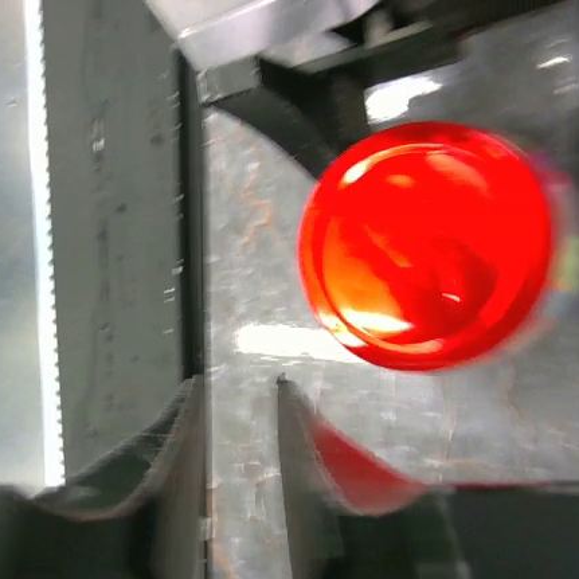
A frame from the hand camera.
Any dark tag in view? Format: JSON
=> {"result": false}
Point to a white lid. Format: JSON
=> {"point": null}
